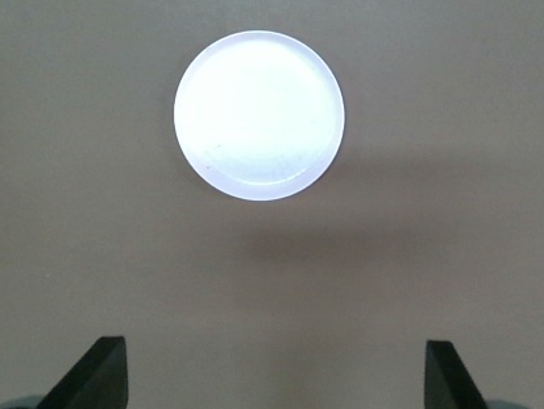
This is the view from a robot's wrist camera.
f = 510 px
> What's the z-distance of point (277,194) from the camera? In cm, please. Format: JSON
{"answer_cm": 57.3}
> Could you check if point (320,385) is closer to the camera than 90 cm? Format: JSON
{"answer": true}
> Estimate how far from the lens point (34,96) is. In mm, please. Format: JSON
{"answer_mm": 579}
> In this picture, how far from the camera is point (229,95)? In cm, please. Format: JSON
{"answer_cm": 55.7}
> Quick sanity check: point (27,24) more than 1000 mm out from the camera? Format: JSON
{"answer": false}
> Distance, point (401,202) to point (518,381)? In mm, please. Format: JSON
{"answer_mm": 281}
